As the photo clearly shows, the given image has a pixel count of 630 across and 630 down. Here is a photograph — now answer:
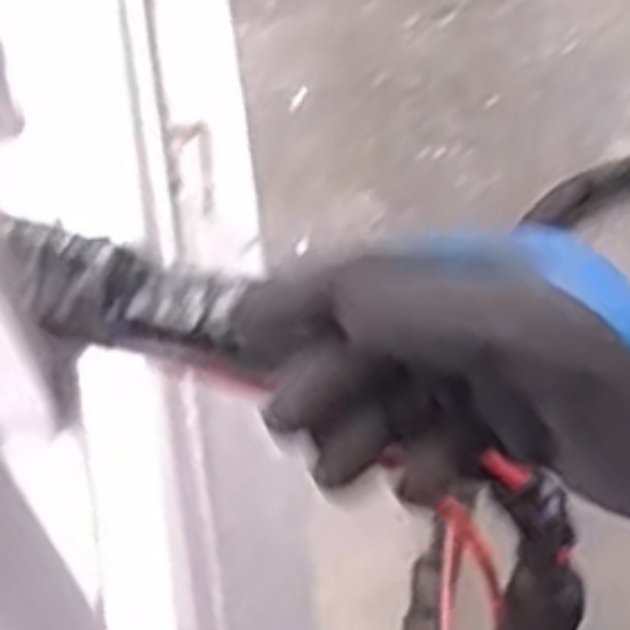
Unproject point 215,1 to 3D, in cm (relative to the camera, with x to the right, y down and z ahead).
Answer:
(-7.5, -23.6, 108.4)

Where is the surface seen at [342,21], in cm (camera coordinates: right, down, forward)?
(3.1, -34.0, 166.9)

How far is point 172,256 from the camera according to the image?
1019 mm

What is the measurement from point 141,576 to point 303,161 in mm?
1050

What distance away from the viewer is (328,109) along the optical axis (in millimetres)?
1630

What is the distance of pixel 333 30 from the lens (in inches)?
65.00

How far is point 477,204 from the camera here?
161.9 centimetres

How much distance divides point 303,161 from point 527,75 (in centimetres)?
28.6

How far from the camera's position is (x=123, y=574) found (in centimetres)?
61.3

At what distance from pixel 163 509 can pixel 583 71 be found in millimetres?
1165

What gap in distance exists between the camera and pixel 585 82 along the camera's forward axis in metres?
1.661

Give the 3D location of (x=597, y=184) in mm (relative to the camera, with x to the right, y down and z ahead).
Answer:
(308, -142, 1565)

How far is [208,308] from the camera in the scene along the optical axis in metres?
0.503

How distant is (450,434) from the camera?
455 mm

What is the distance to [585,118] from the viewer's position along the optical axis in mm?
1643
